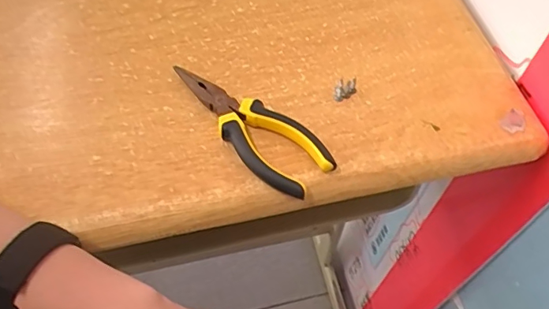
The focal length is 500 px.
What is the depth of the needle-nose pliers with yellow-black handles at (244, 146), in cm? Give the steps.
Endpoints: (176, 66), (326, 172)
Actual size ≈ 14.5 cm
Apparent size = sqrt((326 - 176)^2 + (172 - 66)^2) = 184 px
Depth = focal length * actual size / apparent size = 500 * 14.5 / 184 = 39.4 cm
